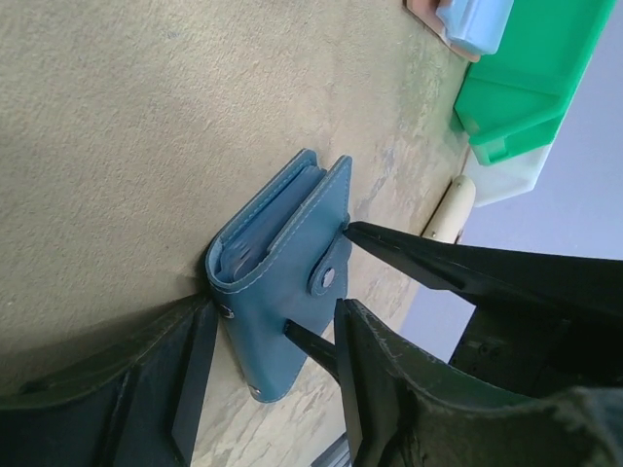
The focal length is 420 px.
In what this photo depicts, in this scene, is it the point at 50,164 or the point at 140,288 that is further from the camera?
the point at 140,288

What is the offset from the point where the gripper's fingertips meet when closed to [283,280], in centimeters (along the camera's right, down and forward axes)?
(0.3, -0.7, 1.3)

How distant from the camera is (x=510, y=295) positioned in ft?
0.518

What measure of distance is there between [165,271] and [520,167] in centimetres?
44.9

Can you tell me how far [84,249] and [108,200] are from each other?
13 mm

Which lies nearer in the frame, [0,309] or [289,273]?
[0,309]

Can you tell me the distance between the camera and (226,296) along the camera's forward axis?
0.453ft

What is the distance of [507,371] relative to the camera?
17.5 centimetres

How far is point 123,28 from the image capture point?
3.42 inches

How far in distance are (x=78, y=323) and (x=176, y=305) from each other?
0.029 m

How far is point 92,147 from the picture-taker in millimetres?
91

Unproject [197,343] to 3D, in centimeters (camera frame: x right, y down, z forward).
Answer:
(-3.6, 3.5, 13.1)

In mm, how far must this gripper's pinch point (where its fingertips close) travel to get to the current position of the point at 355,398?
46

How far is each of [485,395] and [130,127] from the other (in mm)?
92

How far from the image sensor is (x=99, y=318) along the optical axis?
0.112m

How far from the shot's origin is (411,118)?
27.6 centimetres

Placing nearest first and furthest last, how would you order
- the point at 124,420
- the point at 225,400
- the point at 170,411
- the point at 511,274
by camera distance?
the point at 124,420
the point at 170,411
the point at 511,274
the point at 225,400

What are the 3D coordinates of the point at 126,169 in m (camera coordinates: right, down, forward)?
(-0.046, -0.016, 0.101)

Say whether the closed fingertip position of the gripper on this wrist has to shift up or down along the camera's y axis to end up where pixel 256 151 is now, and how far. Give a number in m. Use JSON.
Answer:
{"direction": "up", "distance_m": 0.053}

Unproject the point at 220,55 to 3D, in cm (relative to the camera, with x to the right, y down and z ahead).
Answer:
(-2.5, -4.8, 11.3)

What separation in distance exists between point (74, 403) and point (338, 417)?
0.442 metres

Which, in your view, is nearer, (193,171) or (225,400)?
(193,171)

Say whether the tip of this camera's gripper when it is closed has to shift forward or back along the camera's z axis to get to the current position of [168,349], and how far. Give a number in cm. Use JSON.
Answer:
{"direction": "back", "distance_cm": 4.5}

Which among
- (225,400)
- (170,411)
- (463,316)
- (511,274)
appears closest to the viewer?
(170,411)

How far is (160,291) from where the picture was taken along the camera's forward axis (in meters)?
0.129

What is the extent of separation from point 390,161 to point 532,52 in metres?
0.161

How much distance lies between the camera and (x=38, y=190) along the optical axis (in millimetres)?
84
